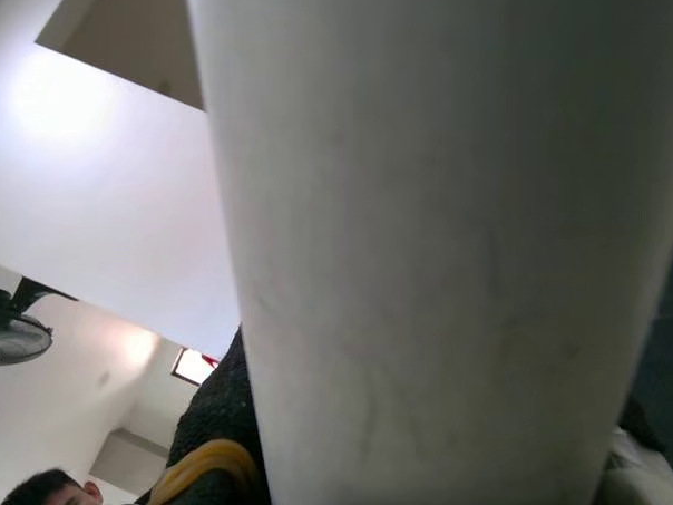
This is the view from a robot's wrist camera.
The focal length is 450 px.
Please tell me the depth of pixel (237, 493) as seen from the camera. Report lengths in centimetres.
6.3 centimetres.
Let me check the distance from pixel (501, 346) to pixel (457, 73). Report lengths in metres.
0.031 metres.
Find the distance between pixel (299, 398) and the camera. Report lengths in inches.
2.4 inches.
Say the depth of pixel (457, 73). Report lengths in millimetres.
44 millimetres.
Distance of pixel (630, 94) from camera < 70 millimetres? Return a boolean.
True
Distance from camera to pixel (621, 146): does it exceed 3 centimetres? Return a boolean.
True
